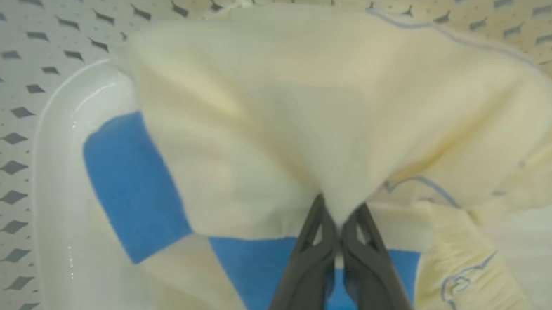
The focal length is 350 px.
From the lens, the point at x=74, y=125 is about 14.5 cm away.
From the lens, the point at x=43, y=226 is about 15.4 cm away.
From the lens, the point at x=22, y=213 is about 15.3 cm away.
